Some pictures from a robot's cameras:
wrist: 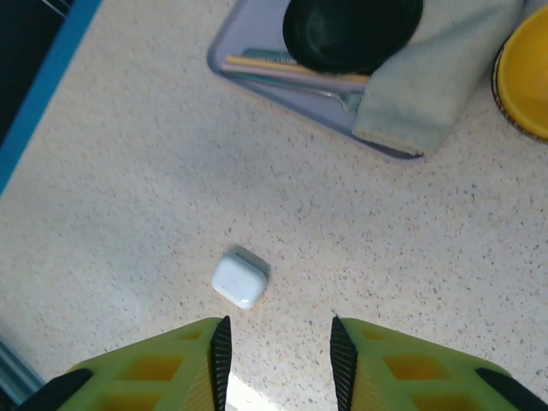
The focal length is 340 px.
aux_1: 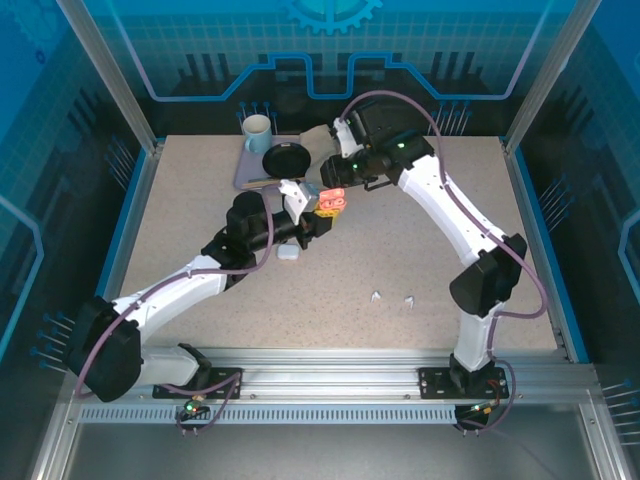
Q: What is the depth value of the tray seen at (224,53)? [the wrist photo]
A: 430 millimeters
